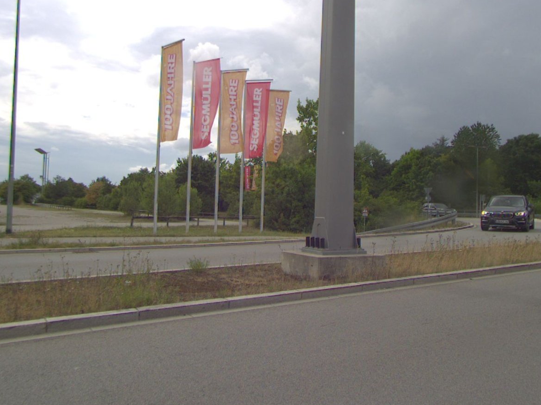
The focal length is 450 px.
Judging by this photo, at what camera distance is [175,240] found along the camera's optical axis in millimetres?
12679

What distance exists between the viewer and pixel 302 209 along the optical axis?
31434 millimetres

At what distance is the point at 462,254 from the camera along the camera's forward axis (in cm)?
962

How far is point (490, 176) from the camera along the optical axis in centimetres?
7388

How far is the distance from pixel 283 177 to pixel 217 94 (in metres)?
14.3

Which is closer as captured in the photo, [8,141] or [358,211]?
[8,141]

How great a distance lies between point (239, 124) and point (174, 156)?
2163 inches

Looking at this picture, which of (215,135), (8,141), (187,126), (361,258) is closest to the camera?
(361,258)

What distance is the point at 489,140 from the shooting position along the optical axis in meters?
78.6

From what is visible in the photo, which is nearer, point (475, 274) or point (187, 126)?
point (475, 274)

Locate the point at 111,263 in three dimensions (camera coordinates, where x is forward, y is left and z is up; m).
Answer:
(8.41, 3.01, -1.11)

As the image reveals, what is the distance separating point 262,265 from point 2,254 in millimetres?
5450

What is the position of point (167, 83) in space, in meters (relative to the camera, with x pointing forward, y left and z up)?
(18.92, 4.37, 4.86)

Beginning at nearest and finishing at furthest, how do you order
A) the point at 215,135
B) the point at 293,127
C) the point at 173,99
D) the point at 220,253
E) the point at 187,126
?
the point at 220,253 → the point at 173,99 → the point at 187,126 → the point at 215,135 → the point at 293,127

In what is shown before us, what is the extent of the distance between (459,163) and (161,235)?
7151 cm

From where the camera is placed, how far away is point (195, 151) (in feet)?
254

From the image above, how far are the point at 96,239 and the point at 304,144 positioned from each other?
22765 mm

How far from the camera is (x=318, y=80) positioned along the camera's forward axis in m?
7.98

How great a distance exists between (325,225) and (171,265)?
293 centimetres

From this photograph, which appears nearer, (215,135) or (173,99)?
(173,99)

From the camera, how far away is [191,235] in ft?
50.6

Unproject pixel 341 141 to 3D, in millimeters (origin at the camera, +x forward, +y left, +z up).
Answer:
(7970, -1213, 1018)

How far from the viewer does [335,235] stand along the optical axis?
789 centimetres
